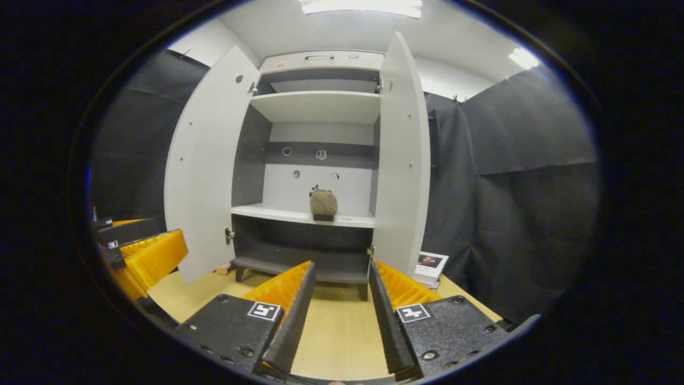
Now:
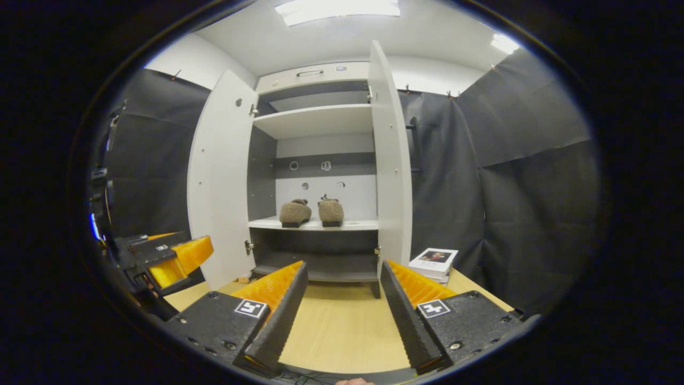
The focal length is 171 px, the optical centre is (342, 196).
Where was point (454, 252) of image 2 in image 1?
[445, 258]
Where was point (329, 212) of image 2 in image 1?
[323, 204]
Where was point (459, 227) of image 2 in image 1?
[449, 232]
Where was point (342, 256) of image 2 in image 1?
[328, 253]
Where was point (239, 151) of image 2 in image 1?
[231, 129]
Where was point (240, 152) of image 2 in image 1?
[232, 130]
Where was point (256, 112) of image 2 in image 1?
[256, 91]
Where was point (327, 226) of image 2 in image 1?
[318, 220]
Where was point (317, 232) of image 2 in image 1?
[306, 225]
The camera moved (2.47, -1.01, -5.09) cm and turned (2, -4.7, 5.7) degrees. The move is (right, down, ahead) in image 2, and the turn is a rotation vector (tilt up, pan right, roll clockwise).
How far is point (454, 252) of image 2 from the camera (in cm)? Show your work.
Match in image 1: (445, 258)
Lens distortion: too large to triangulate
Depth ~ 63.3 cm
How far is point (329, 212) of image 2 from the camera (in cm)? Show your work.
Match in image 1: (323, 204)
Lens distortion: small
Corrected for the turn = (323, 204) rotated by (-2, 4.7, -5.7) degrees = (338, 211)
Disparity in x = 338 - 329 = 9 px, too small to triangulate
Depth ~ 47.5 cm
